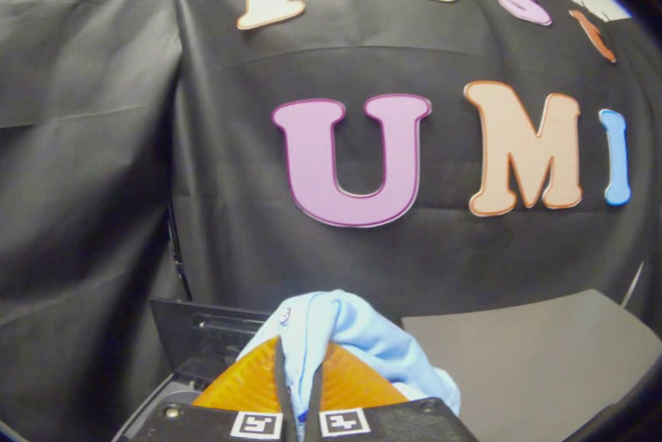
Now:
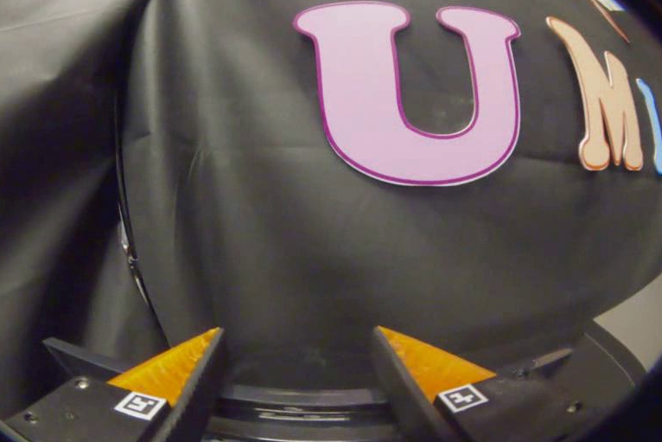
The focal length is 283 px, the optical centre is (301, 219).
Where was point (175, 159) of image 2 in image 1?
[206, 208]
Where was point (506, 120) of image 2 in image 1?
[408, 183]
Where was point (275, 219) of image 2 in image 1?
[264, 243]
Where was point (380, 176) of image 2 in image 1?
[325, 221]
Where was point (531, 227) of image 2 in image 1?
[431, 253]
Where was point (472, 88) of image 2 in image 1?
[383, 163]
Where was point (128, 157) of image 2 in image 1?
[176, 204]
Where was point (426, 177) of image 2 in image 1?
[350, 221]
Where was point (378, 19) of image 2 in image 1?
[322, 116]
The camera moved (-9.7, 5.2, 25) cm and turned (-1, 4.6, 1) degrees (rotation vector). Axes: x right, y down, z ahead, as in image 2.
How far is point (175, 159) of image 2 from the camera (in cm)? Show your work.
Match in image 1: (206, 208)
Lens distortion: too large to triangulate
Depth by eye: about 31.9 cm
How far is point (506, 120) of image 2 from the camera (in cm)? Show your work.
Match in image 1: (408, 183)
Lens distortion: too large to triangulate
Depth by eye: about 26.7 cm
